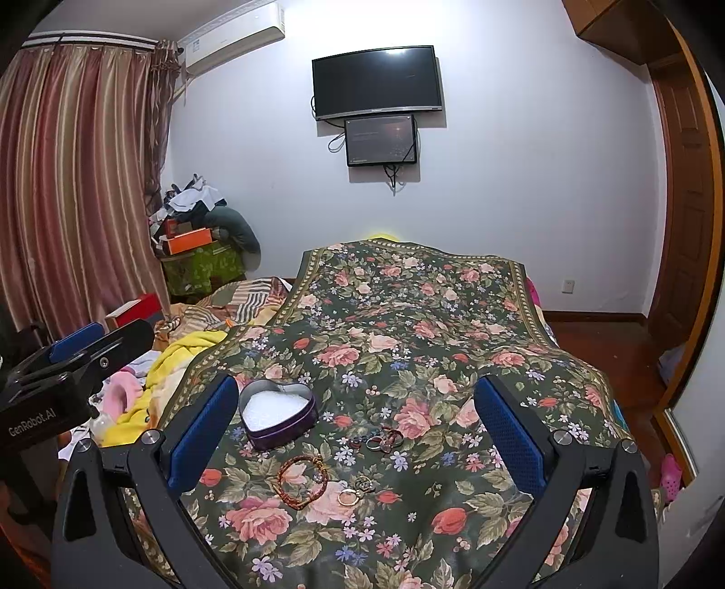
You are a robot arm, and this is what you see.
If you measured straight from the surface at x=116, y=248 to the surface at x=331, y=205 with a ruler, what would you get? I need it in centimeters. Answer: about 148.6 cm
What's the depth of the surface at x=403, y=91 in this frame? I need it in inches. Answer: about 47.7 in
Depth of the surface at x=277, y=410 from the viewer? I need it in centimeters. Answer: about 32.0 cm
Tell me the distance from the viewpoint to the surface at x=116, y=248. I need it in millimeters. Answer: about 1334 mm
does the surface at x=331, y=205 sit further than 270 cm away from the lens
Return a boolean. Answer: false
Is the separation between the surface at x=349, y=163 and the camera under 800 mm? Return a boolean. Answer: false
